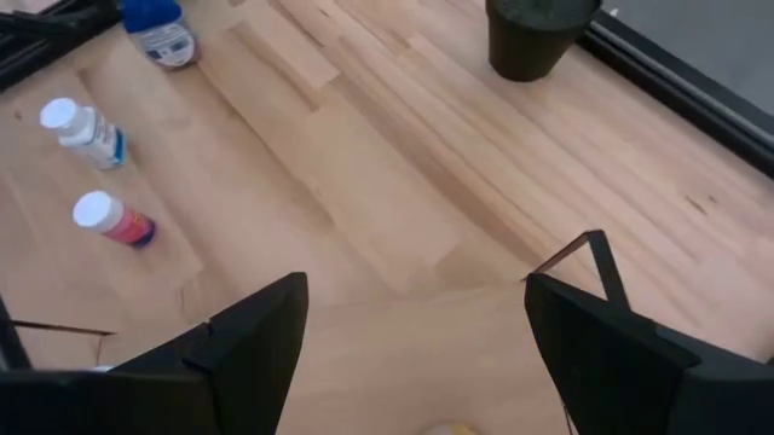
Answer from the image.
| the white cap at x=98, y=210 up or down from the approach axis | down |
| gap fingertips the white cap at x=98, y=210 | 39.2 centimeters |
